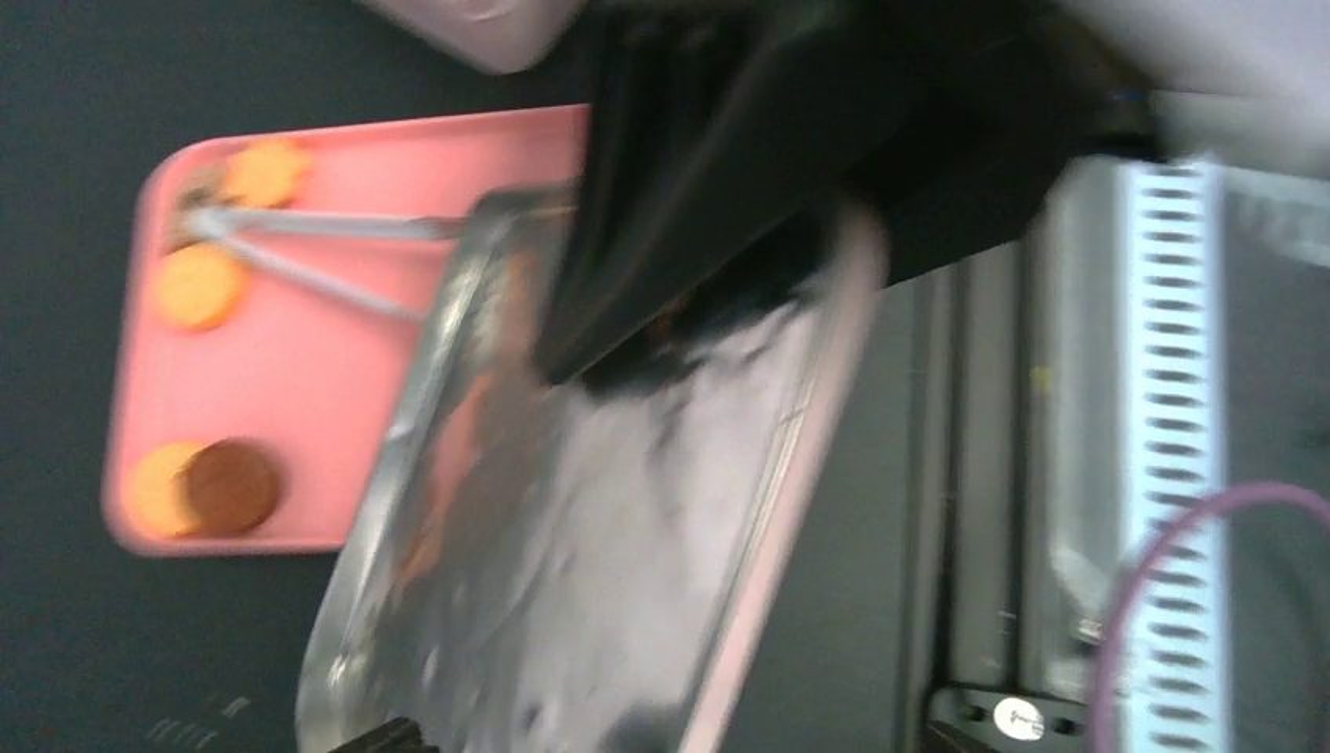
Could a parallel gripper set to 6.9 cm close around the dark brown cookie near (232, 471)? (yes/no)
yes
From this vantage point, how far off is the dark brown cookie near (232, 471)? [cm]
32.6 cm
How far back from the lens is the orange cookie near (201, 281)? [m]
0.358 m
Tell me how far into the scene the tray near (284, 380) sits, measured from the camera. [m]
0.354 m
